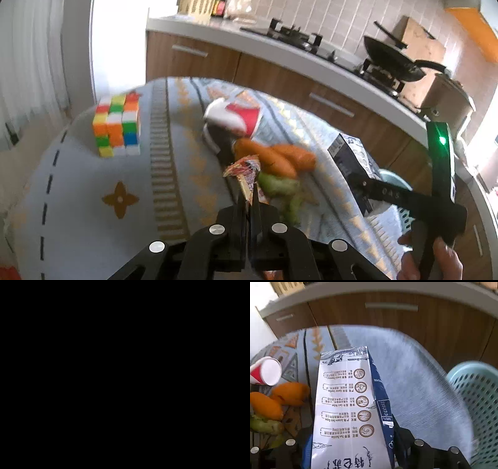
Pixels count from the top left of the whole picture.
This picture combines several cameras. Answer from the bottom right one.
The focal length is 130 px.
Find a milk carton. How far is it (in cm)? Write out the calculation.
Location: (349, 417)
Edge pixels: (314, 416), (391, 414)
Span in the image = √((391 − 314)² + (416 − 414)²) = 77 px
True span ≈ 6.0 cm
Depth = focal length × true span ÷ span in the image = 130 × 6.0 ÷ 77 = 10.1 cm
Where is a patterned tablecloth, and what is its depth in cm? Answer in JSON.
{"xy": [419, 385], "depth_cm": 15.8}
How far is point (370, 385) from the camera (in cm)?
11.4
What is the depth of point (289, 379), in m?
0.212
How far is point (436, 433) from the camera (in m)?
0.121
